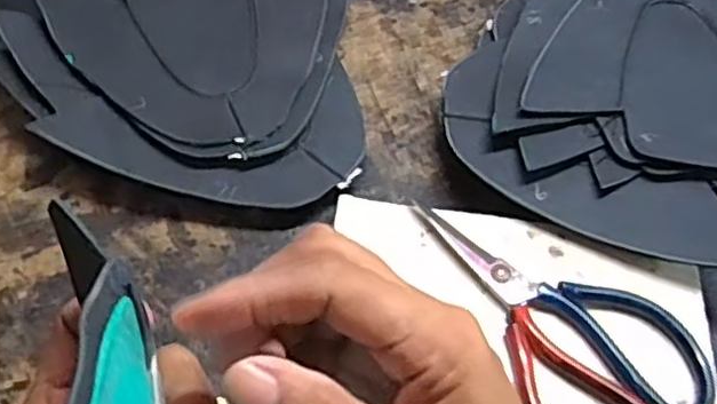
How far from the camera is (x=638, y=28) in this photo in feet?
1.684

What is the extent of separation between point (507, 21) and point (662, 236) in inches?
7.93

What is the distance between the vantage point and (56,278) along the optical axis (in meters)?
0.464

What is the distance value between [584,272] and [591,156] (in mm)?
76

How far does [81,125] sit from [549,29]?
328mm

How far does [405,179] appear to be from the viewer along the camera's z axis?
513mm

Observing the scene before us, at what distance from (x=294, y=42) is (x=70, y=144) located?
0.169 meters

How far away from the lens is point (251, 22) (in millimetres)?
543

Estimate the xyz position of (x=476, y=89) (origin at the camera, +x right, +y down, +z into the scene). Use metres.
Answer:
(0.080, -0.077, 0.496)

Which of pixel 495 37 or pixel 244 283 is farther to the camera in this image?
pixel 495 37

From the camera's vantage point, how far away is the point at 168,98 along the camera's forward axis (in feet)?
1.627

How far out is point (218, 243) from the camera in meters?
0.482

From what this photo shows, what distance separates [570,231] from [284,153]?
0.619ft

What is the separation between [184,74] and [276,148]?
8.9cm

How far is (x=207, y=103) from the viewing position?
1.628 ft

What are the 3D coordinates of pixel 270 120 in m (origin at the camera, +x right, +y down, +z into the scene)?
(-0.059, -0.055, 0.490)

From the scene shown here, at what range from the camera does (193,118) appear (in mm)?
489

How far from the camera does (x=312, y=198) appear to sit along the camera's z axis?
0.483m

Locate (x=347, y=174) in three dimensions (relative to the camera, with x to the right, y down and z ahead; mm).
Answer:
(-8, -20, 492)
